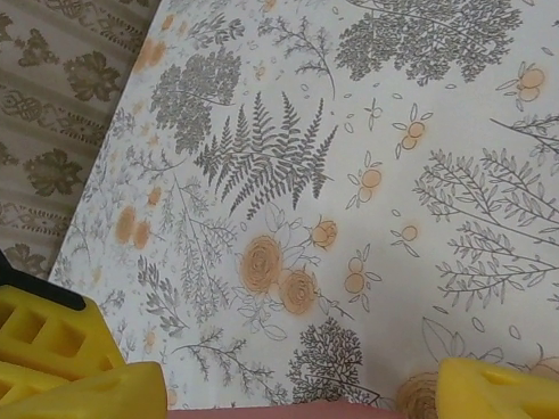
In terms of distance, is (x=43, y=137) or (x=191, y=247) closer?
(x=191, y=247)

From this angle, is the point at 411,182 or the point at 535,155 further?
the point at 411,182

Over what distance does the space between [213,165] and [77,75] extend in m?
0.334

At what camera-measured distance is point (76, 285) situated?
515mm

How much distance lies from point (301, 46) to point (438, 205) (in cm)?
17.8

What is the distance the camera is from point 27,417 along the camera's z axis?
7.2 centimetres

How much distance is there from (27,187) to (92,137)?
0.352ft

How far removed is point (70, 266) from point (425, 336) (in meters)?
0.460

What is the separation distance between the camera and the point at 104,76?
61.5cm

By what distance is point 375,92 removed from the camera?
27.3 centimetres

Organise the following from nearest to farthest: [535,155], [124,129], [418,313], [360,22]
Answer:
1. [535,155]
2. [418,313]
3. [360,22]
4. [124,129]

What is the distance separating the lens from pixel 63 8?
1.841ft

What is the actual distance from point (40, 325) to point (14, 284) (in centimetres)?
1.7

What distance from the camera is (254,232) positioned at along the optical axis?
1.048 ft

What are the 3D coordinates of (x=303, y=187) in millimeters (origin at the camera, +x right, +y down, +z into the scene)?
(16, -15, 296)

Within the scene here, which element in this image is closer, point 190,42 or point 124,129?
point 190,42

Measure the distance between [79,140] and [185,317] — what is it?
15.06 inches

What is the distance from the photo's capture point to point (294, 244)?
289 mm

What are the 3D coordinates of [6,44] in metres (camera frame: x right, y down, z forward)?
(-0.327, -0.197, 0.539)

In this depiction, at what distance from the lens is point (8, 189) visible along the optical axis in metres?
0.590

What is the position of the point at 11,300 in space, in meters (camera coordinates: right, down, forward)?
(-0.087, 0.029, 0.146)

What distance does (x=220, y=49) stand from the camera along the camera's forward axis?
1.380ft

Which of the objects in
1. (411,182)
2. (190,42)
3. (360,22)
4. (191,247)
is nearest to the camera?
(411,182)
